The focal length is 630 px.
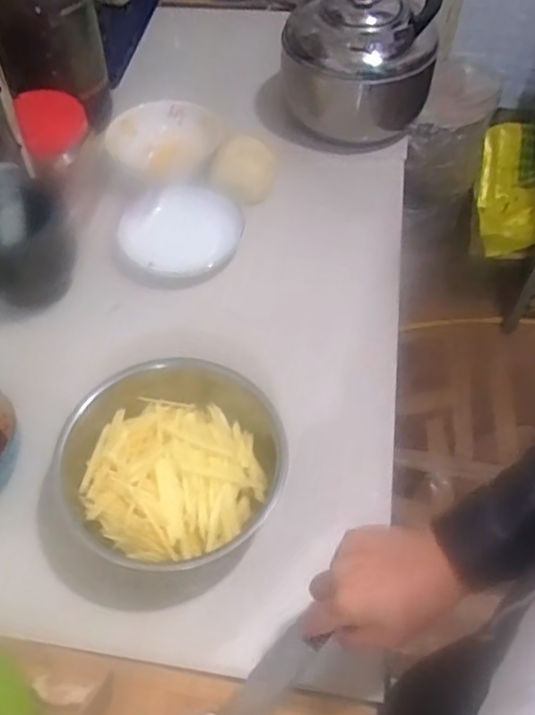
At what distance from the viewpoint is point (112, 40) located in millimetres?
1259

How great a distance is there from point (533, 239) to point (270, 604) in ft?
4.59

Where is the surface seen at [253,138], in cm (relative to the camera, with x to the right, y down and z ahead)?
(-2.3, -35.0, 102.2)

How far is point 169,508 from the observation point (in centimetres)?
64.5

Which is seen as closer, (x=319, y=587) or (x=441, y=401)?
(x=319, y=587)

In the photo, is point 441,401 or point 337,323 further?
point 441,401

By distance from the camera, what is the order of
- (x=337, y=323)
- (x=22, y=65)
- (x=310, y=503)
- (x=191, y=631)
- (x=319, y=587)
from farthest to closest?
1. (x=22, y=65)
2. (x=337, y=323)
3. (x=310, y=503)
4. (x=191, y=631)
5. (x=319, y=587)

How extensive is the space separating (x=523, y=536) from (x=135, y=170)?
80.5 centimetres

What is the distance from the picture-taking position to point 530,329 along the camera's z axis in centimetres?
190.8

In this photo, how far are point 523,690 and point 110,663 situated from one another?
42.0cm

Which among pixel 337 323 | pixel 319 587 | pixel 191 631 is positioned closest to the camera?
pixel 319 587

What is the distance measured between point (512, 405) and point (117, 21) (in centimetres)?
136.7

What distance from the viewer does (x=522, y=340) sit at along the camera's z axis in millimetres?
1891

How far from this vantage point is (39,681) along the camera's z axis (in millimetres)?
581

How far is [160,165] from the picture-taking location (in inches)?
40.29

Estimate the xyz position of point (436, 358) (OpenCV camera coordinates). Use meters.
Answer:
(0.491, 0.003, 1.854)

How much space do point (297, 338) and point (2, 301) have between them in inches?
15.98

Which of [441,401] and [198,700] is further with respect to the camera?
[441,401]

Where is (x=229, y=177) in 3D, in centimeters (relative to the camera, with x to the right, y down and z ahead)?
(-6.1, -28.8, 102.0)

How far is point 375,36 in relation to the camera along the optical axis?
93.8 cm

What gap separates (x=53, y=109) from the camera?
922 millimetres

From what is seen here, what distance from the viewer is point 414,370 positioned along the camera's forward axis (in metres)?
1.82

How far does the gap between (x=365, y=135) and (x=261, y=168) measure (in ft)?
0.64
